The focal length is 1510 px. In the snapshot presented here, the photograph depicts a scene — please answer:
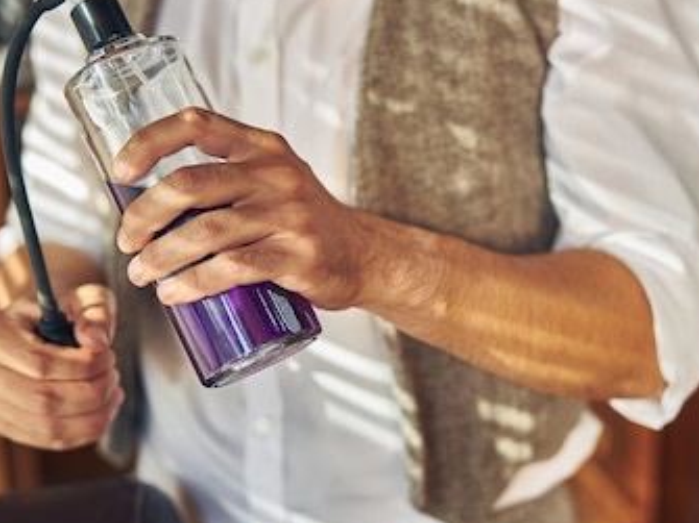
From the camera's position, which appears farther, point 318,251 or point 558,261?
point 558,261

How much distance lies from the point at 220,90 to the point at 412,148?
0.19 m

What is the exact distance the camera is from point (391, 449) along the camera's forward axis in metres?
1.25

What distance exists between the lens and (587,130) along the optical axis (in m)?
1.14

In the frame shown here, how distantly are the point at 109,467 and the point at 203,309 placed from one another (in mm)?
1217

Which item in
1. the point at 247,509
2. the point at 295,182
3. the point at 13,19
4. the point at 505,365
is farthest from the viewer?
the point at 13,19

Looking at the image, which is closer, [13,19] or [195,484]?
[195,484]

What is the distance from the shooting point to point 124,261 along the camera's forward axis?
126 centimetres

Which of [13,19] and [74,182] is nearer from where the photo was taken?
[74,182]

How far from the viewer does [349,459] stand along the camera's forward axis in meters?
1.26

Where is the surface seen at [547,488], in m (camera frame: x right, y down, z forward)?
(0.17, 0.20, 1.32)

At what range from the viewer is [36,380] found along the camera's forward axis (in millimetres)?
1082

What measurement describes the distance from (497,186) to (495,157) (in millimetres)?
23

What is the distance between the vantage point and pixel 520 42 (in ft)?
3.78

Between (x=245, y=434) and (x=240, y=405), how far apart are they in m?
0.03

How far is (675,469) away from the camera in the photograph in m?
2.06

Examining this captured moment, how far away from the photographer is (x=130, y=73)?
2.99ft

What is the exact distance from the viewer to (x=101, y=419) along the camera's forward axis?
113 cm

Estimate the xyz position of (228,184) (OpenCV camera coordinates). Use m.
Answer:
(-0.07, -0.04, 0.84)

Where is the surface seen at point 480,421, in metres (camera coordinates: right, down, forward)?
(0.11, 0.13, 1.22)

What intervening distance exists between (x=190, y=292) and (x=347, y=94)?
1.21 feet

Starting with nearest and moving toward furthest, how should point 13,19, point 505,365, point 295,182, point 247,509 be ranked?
point 295,182, point 505,365, point 247,509, point 13,19

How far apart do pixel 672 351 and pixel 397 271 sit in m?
0.27
